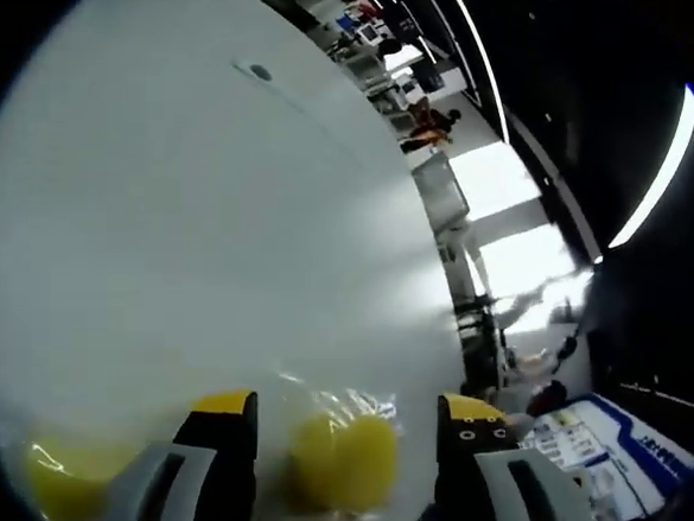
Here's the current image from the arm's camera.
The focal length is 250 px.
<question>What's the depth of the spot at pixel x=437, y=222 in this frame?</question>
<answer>138.3 centimetres</answer>
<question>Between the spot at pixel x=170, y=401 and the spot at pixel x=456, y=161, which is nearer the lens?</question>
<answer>the spot at pixel x=170, y=401</answer>
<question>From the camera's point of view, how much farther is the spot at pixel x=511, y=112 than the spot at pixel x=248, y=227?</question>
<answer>331.0 centimetres</answer>
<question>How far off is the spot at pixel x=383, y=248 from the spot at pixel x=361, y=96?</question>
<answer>68.3 centimetres</answer>
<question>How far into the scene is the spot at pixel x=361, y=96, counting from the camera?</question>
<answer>75.2 centimetres</answer>
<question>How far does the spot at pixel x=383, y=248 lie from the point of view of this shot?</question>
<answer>36.7 centimetres</answer>
